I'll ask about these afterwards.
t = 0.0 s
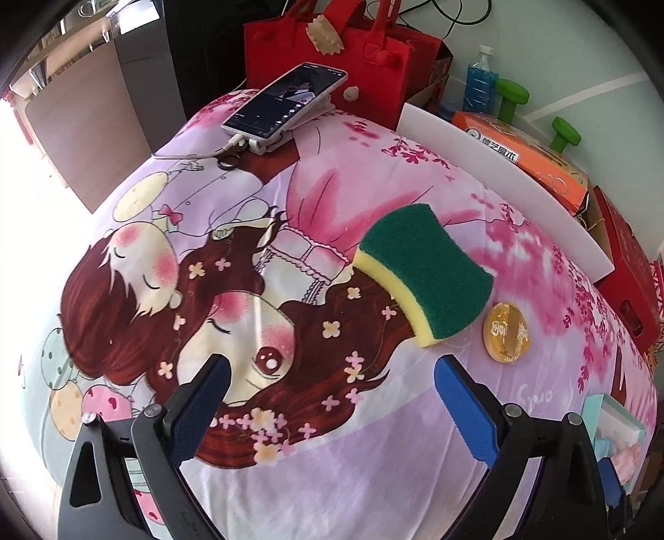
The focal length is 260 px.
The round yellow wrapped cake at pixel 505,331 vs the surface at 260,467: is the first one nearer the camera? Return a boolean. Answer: false
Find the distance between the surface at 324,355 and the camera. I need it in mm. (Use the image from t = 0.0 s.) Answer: 165 millimeters
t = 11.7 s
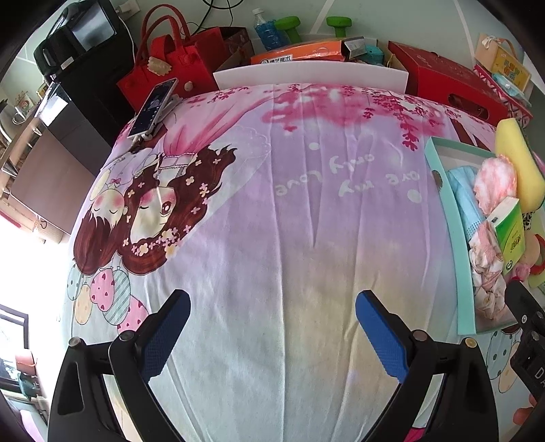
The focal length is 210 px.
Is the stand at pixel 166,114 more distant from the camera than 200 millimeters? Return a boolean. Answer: true
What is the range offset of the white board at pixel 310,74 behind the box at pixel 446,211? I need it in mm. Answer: 148 millimeters
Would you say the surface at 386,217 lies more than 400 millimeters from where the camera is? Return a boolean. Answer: false
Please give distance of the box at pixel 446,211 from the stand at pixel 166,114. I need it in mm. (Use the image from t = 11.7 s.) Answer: 513 millimeters
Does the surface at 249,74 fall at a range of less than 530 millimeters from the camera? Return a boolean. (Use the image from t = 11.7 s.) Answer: true
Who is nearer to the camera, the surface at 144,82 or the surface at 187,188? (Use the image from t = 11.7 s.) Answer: the surface at 187,188
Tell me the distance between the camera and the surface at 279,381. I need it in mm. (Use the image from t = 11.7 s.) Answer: 144 millimeters
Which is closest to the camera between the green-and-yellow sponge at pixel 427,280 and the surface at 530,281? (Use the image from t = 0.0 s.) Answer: the green-and-yellow sponge at pixel 427,280
